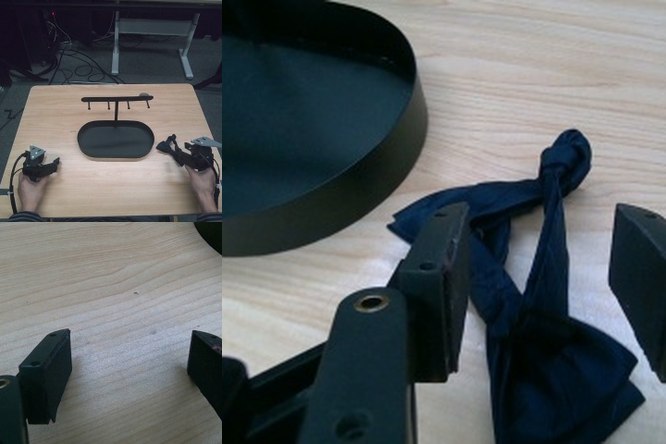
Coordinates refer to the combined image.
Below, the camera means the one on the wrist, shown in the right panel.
- What's the depth of the dark blue knotted cloth @ [537, 278] in this frame?
- 5.0 inches
- checking depth order, the spot at [292, 115] or the spot at [389, 211] nearer the camera?
- The spot at [389, 211]
- Is the camera more than 10 inches away from the spot at [508, 302]? Answer yes or no.
- No
- Depth to the spot at [371, 326], please.
- 2.6 inches
